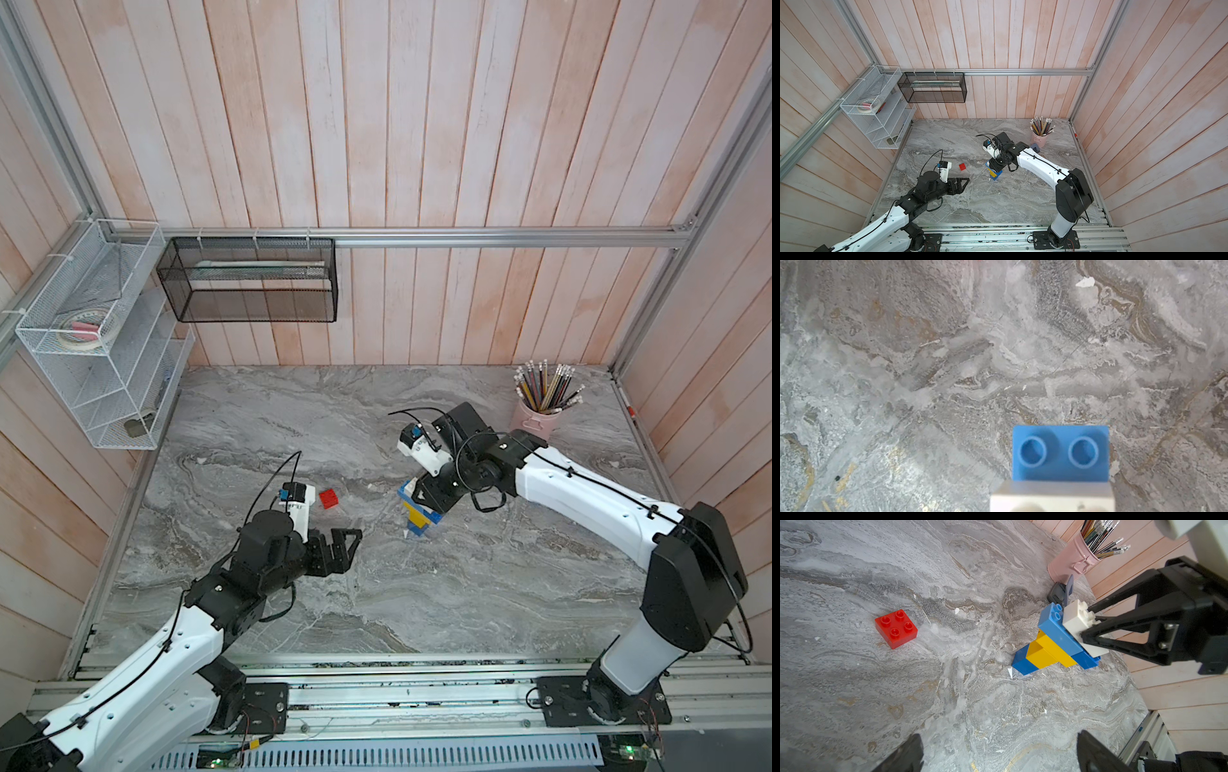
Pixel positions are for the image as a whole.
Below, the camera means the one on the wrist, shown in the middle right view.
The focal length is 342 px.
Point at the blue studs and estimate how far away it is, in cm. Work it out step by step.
Position in the image: (1060, 453)
Edge pixels: (1013, 454), (1109, 454)
Size in the image = 1109 - 1013 = 96 px
Physical size ~ 2.9 cm
Distance from the camera = focal length * physical size / size in the image = 342 * 2.9 / 96 = 10.3 cm
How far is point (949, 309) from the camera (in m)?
0.248
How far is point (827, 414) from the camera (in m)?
0.253
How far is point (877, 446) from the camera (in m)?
0.245
